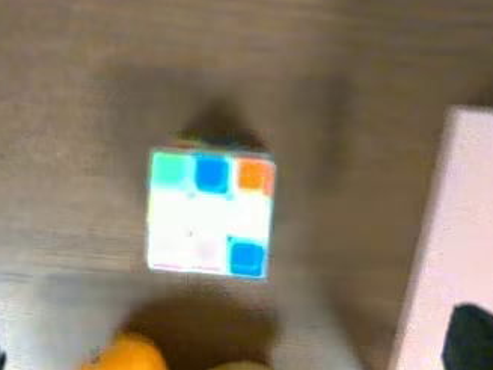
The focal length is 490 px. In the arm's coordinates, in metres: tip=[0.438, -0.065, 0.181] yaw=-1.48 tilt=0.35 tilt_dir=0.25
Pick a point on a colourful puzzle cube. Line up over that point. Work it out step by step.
Colourful puzzle cube: at (211, 183)
Where the gripper would land: (242, 204)
Error right in the image: about -0.014 m
Error up in the image: about 0.009 m
Image right, in the arm's axes = (cos(yaw), sin(yaw)) = (cos(-1.48), sin(-1.48)) = (0.091, -0.996)
Image up, in the arm's axes = (-sin(yaw), cos(yaw)) = (0.996, 0.091)
Move = error right * image right + error up * image up = -0.014 * (0.091, -0.996) + 0.009 * (0.996, 0.091) = (0.008, 0.015) m
New position = tip + move = (0.438, -0.065) + (0.008, 0.015) = (0.446, -0.050) m
Distance to move = sqrt(0.008^2 + 0.015^2) = 0.017 m
Lined up before the move (within 0.02 m)? 0.017 < 0.02, so yes
